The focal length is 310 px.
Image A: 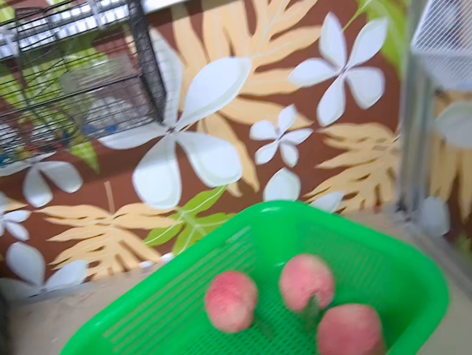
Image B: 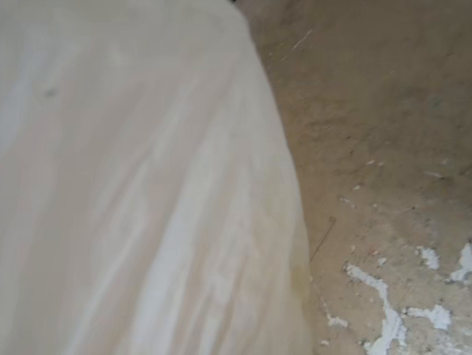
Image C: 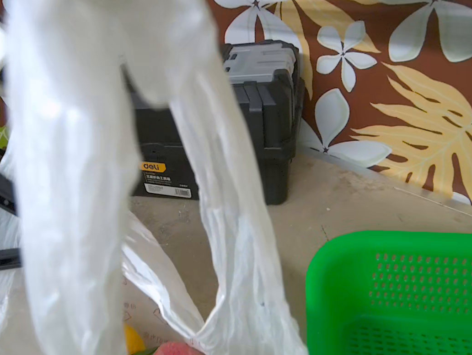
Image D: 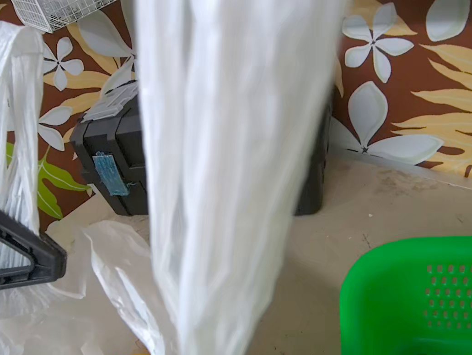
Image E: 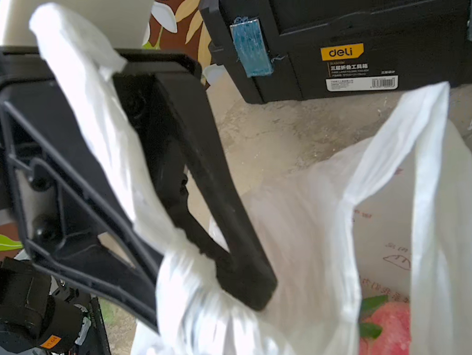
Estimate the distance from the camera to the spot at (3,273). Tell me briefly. The depth is 12.6 inches.
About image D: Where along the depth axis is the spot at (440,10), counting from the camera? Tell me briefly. That's 15.7 inches.
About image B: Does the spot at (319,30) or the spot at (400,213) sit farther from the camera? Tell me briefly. I'd go with the spot at (319,30).
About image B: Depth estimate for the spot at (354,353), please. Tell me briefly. Estimated at 9.1 inches.
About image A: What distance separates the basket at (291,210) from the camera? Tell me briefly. Close to 17.7 inches.
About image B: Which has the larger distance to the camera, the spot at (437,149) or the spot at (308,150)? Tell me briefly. The spot at (308,150) is farther.
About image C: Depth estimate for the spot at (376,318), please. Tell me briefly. About 13.5 inches from the camera.
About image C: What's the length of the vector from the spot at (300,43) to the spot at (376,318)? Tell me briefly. That's roughly 16.2 inches.
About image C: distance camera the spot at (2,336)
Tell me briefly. Close to 5.7 inches.
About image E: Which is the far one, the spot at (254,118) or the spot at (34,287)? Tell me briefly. The spot at (254,118) is further.
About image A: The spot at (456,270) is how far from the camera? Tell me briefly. That's 18.0 inches.
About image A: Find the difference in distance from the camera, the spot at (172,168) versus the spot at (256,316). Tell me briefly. About 4.0 inches.
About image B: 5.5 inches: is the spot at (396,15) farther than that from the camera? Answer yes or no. yes
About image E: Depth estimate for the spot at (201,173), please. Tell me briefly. The camera is 3.9 inches from the spot at (201,173).
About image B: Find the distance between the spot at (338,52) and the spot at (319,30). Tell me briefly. 1.3 inches
